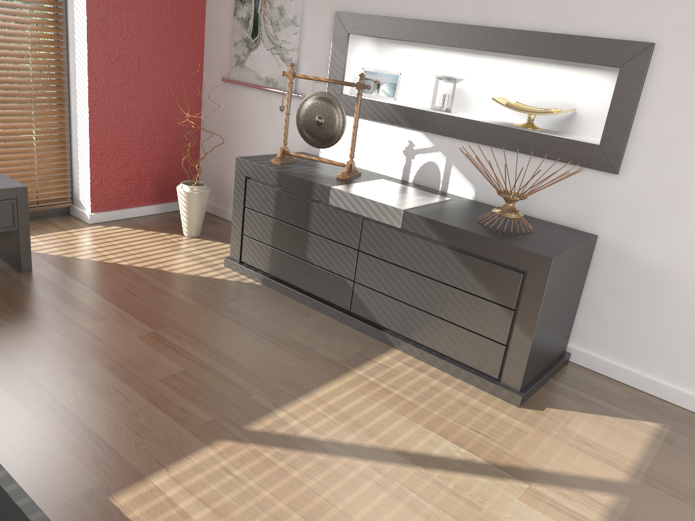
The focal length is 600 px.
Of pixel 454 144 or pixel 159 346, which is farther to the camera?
pixel 454 144

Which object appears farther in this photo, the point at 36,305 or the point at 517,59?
the point at 517,59

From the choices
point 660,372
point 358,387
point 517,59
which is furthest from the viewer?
point 517,59

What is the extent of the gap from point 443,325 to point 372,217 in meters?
0.55

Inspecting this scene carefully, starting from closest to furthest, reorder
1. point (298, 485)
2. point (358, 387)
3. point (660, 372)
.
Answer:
point (298, 485) → point (358, 387) → point (660, 372)

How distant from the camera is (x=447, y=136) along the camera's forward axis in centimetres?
291

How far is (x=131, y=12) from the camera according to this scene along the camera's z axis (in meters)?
3.47

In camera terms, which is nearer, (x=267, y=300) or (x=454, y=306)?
(x=454, y=306)

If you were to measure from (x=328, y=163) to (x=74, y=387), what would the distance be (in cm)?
157

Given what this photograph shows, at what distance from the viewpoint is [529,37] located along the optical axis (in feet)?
8.43

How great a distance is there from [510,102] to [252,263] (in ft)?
4.99

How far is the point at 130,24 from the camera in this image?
3.48 m

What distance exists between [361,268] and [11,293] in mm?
1561

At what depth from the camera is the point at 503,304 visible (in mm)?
2291

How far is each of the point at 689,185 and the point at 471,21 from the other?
1.18m

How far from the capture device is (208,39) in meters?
3.88

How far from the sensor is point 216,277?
3128 mm

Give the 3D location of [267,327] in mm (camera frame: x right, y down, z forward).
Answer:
(-358, 297, 2677)

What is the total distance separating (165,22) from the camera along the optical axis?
365 cm

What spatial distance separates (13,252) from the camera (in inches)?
114

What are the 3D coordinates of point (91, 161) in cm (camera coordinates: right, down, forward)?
(-151, -59, 356)

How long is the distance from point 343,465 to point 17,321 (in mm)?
1506

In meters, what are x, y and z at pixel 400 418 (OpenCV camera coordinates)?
(0.19, 0.56, 2.14)
